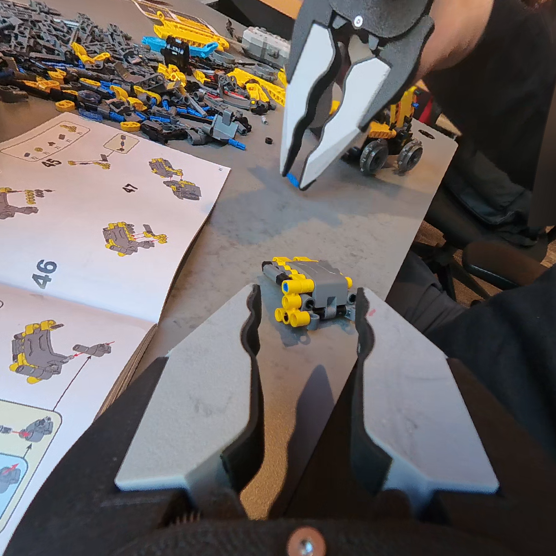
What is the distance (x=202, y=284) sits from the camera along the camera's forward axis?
0.627 feet

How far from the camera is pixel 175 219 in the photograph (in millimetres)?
215

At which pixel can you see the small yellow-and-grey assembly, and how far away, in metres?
[310, 288], 0.178 metres

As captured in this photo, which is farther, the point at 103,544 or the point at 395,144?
the point at 395,144

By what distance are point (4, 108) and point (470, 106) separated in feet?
1.253

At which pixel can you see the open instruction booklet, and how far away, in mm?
[88, 204], 198 mm

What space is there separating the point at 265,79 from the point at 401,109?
22.2 cm

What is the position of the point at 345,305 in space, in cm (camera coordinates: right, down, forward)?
(4.2, 1.9, 19.2)

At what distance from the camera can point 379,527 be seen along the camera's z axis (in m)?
0.046

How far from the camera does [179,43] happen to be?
0.429 m

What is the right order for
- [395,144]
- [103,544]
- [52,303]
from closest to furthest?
1. [103,544]
2. [52,303]
3. [395,144]

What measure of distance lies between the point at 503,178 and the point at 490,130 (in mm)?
780

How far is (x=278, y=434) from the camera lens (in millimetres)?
136

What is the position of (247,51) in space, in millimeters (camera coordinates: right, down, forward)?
(-42, -361, 602)

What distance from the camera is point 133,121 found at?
0.305 m

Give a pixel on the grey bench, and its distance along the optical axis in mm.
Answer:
(291, 225), 263 mm

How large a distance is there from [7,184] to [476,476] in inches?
9.24

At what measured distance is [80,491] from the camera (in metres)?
0.060

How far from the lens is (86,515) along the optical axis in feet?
0.184
